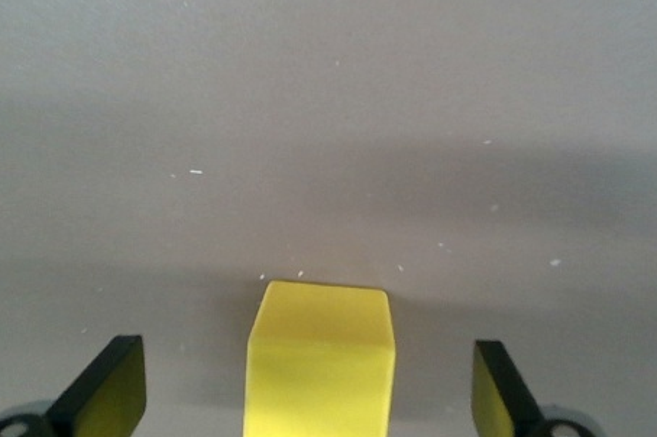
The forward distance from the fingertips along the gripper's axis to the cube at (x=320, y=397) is 2.0 cm.
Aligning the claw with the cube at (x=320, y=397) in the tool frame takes 0.1 cm to the right and 2.6 cm down.
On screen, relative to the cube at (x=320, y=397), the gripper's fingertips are higher.
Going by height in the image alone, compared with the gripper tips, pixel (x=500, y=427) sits lower.
